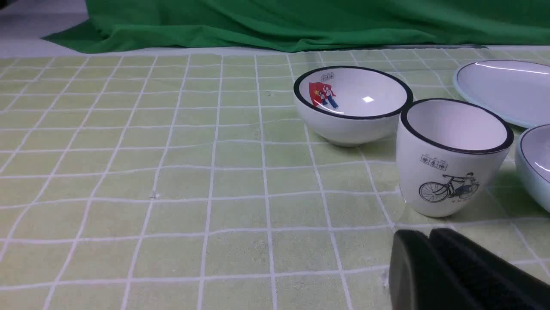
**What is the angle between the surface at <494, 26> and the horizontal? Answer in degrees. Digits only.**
57

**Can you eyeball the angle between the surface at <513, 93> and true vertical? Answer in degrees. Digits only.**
87

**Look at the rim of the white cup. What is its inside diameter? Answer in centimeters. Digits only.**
7

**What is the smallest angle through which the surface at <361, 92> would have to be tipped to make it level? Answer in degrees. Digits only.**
63

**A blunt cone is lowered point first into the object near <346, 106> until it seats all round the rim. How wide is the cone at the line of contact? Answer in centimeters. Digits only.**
10

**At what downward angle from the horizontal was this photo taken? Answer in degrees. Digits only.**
36

